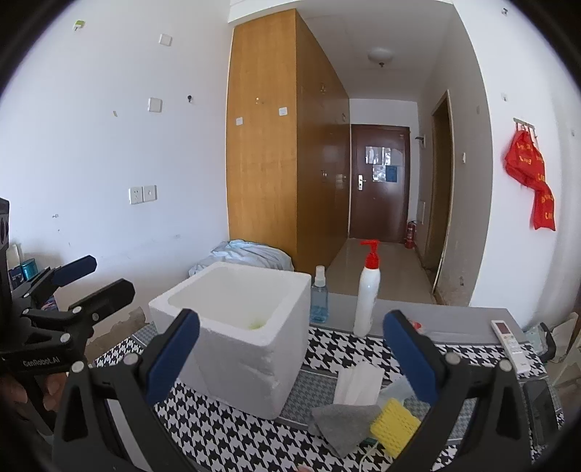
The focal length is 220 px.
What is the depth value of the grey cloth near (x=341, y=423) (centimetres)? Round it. 20cm
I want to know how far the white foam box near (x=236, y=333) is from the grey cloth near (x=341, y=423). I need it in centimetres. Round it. 17cm
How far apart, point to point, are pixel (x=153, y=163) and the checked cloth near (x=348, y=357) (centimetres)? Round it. 128cm
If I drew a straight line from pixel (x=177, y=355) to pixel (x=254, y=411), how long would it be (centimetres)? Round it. 24cm
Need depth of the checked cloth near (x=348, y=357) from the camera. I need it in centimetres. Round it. 37cm
